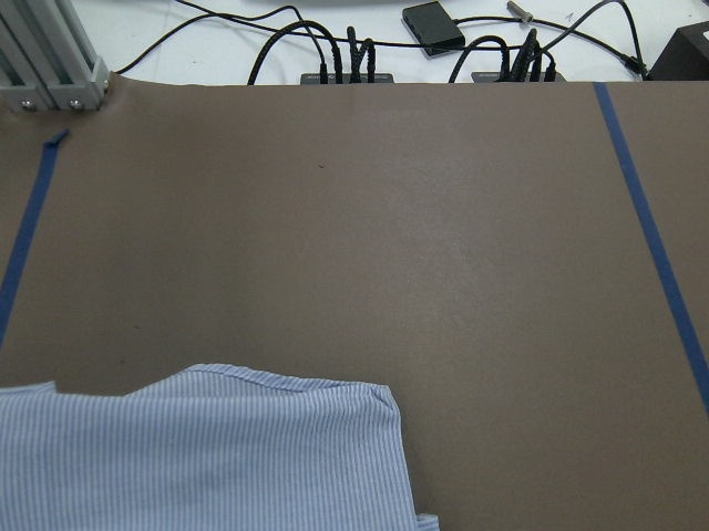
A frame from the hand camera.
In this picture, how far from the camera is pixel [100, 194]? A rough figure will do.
34 cm.
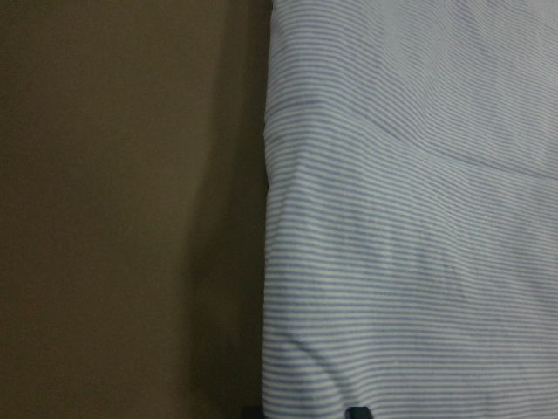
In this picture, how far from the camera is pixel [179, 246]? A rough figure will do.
15 cm.
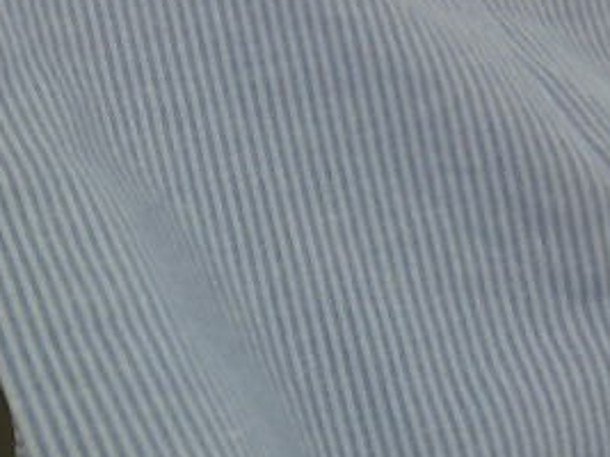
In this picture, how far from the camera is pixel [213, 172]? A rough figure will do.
21 cm.
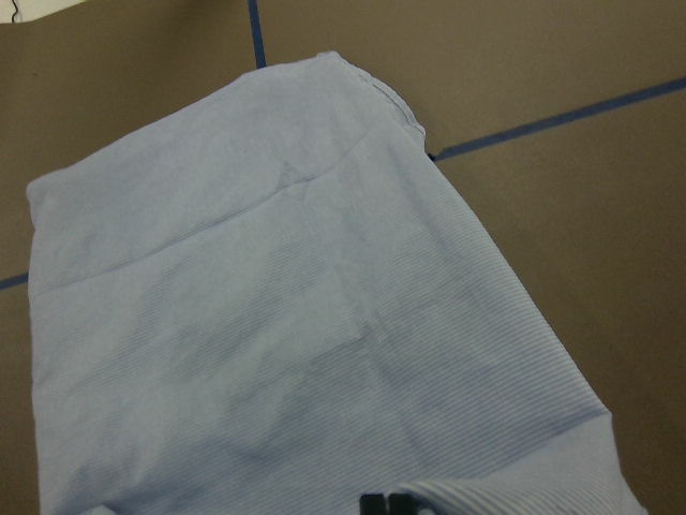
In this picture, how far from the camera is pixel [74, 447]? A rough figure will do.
35 cm.
